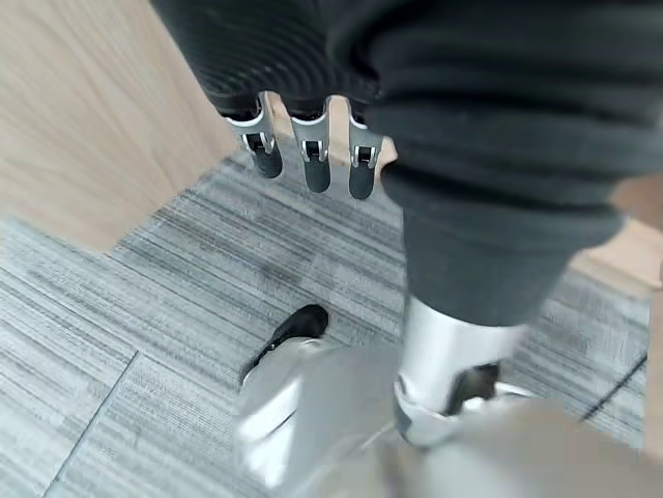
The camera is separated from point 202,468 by five hundred thirty millimetres.
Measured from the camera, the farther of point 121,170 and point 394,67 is point 121,170.
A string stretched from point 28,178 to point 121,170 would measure one hundred twelve millimetres.
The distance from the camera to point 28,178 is three hundred ninety millimetres.
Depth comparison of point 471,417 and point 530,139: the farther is point 471,417.
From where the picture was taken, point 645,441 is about five hundred twenty-six millimetres away.
